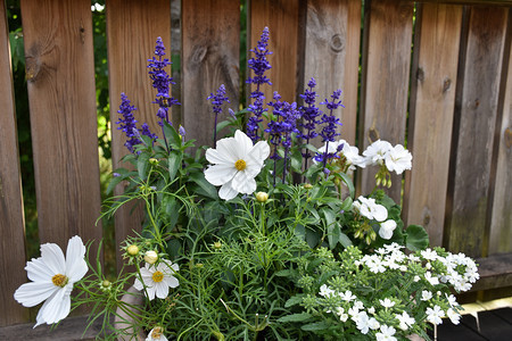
Between the vertical fence plank at pixel (476,130) and the green leaf at pixel (296,317), the one lying at greater depth is the vertical fence plank.
The estimate for the length of the purple flower spike at pixel (160,82) is 10 cm.
The span of the white cosmos flower at pixel (52,280) along its longest direction is 10 cm.
The longest measurement of the white flower petal at pixel (75,259) is around 4 cm.
